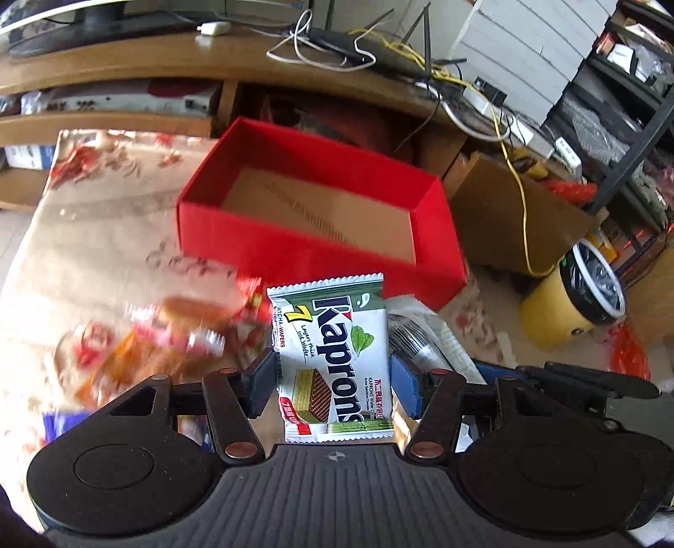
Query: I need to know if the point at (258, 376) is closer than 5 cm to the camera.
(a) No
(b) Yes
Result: (a) No
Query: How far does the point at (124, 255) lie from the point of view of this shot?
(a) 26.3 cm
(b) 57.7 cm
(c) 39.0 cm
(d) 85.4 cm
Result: (a) 26.3 cm
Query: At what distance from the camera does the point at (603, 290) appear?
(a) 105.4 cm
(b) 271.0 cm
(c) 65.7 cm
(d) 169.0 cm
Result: (c) 65.7 cm
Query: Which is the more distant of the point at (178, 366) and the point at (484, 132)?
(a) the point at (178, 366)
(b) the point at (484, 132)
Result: (b) the point at (484, 132)
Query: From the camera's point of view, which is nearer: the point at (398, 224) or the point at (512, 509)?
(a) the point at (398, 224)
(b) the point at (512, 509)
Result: (b) the point at (512, 509)
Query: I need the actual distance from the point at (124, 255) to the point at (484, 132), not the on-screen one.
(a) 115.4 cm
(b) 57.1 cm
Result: (b) 57.1 cm
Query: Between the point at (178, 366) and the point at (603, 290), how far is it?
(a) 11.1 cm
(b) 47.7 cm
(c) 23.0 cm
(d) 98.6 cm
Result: (d) 98.6 cm
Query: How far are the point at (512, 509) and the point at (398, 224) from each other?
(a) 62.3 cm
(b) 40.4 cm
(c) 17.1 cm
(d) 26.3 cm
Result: (b) 40.4 cm
